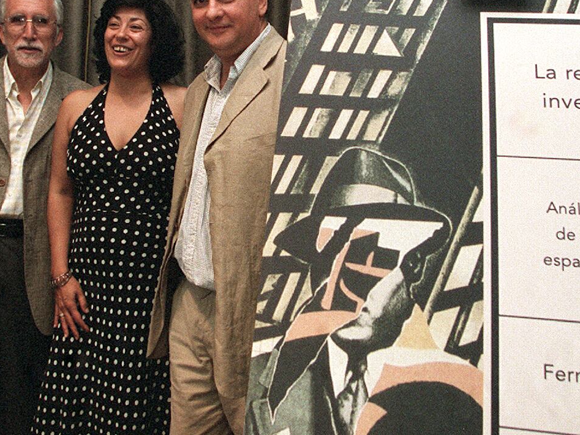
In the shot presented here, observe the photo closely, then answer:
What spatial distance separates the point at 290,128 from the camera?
118 centimetres

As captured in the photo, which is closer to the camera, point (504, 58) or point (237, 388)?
point (504, 58)

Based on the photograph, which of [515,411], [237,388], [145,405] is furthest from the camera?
[145,405]

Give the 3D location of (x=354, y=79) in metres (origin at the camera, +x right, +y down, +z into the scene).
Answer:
(0.12, -0.27, 1.19)

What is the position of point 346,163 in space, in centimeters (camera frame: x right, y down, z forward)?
(10, -10, 115)

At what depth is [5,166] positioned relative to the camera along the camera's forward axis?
1815mm

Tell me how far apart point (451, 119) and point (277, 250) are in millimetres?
404

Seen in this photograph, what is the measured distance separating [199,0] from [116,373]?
1049 millimetres

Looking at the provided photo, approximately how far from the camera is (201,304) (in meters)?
1.56

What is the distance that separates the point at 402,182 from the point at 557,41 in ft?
1.31

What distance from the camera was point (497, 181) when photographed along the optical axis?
1133mm

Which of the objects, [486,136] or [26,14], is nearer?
[486,136]

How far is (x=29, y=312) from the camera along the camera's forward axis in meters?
1.89

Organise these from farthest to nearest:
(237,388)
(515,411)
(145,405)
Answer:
(145,405) → (237,388) → (515,411)

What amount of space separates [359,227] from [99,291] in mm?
903

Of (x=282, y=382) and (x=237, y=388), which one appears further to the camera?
(x=237, y=388)

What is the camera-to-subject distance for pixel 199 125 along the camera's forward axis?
1.60 metres

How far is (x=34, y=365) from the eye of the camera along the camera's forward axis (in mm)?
1988

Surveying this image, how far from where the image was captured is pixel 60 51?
7.35 feet

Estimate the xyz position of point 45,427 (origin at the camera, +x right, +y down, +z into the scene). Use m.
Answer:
(-0.71, 0.61, 1.73)

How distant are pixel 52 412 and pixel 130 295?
0.42 meters

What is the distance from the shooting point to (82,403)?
1721 millimetres

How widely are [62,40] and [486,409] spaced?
1.93 metres
